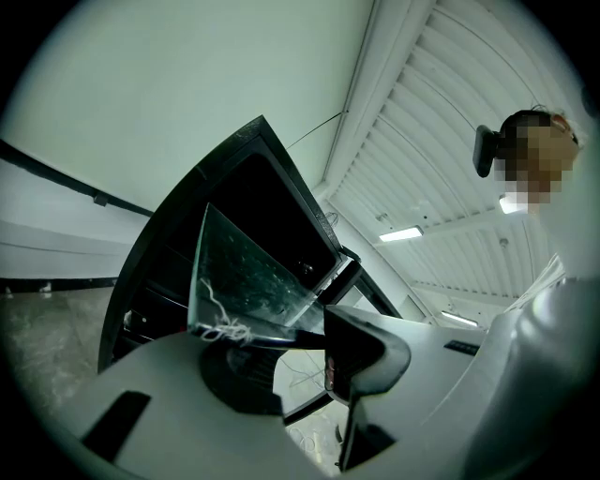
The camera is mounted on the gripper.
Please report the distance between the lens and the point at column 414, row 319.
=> 231.9 centimetres
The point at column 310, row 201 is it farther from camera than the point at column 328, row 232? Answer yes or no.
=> no
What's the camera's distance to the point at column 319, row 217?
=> 26.2 centimetres
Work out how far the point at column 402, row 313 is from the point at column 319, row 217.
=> 335.3 centimetres
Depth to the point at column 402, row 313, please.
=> 235.7 centimetres
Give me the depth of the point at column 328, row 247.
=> 31.0 centimetres
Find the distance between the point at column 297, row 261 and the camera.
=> 35.7 centimetres
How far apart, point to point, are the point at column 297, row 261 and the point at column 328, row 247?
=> 9.2 centimetres
